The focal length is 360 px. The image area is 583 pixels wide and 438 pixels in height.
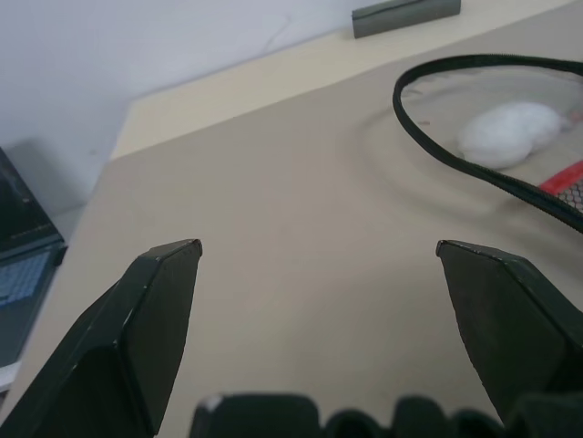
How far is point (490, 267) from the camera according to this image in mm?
77

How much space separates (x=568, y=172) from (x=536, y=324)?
0.19 meters

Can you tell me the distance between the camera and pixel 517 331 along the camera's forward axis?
6.9cm

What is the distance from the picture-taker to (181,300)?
0.09 m

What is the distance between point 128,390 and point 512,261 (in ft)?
0.26

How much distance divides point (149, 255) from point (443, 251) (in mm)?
79

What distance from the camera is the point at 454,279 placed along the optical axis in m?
0.10

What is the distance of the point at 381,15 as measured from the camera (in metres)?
0.55

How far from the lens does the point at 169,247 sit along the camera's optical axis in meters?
0.09

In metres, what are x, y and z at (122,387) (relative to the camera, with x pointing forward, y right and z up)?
(0.061, -0.029, -0.029)

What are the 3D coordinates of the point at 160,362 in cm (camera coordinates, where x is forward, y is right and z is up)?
(7.2, -2.6, -2.9)

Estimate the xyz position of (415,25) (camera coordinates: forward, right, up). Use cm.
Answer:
(54.8, 19.3, 30.5)

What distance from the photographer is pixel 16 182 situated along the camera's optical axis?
702 millimetres

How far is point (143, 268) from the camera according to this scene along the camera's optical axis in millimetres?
72

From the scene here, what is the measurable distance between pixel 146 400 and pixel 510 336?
7.1 cm

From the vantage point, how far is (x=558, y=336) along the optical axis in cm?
6.0

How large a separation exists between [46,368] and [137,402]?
0.02 meters

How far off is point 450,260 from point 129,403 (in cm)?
8.3
